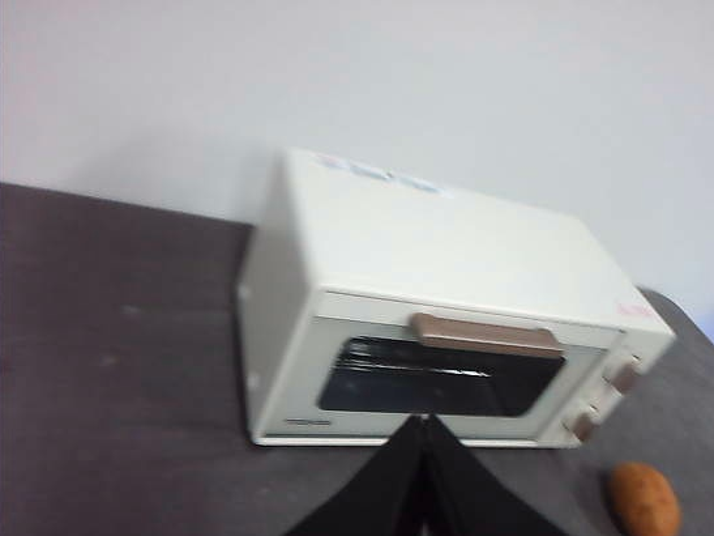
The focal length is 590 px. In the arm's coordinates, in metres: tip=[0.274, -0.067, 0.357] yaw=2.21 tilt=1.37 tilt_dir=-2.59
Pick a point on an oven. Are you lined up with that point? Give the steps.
Oven: pixel (440, 334)
Where the gripper would land, going straight down: below the image
Offset right in the image ~ 0.071 m
Offset up in the image ~ 0.265 m
Image right, in the arm's axes = (cos(yaw), sin(yaw)) = (cos(2.21), sin(2.21)) = (-0.597, 0.803)
Image up, in the arm's axes = (-sin(yaw), cos(yaw)) = (-0.803, -0.597)
Move = offset right * image right + offset up * image up = 0.071 * (-0.597, 0.803) + 0.265 * (-0.803, -0.597) = (-0.255, -0.101) m
Target = tip + move = (0.274, -0.067) + (-0.255, -0.101) = (0.019, -0.168) m
Distance to move = sqrt((-0.255)**2 + (-0.101)**2) = 0.274 m
Lined up (within 0.02 m)? 0.274 >= 0.02, so no
